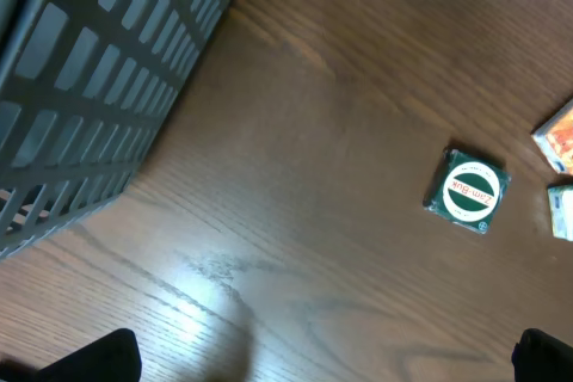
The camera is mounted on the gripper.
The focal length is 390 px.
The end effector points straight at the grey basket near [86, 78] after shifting 11 cm to the left and 5 cm up.
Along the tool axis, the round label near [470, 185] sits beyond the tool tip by 27 cm.
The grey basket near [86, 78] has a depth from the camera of 17 cm.
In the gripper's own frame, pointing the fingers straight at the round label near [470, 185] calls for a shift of 14 cm to the right and 6 cm down.
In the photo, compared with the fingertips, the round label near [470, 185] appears higher.
